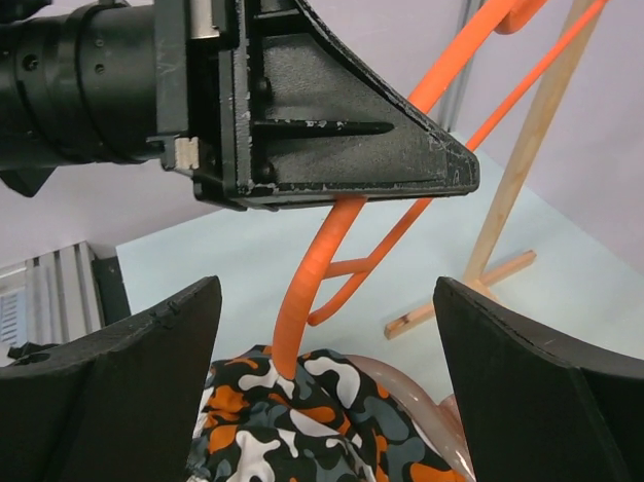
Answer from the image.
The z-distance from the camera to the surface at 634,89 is 51.9 centimetres.
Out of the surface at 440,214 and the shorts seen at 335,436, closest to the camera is the shorts seen at 335,436.
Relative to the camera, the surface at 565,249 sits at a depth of 63.1 centimetres.
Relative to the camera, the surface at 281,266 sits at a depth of 61.7 centimetres.
